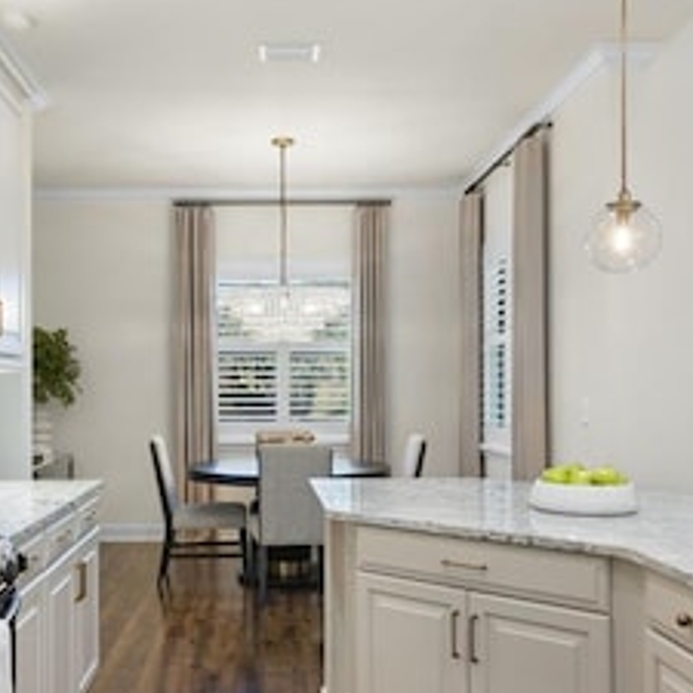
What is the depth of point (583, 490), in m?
2.70
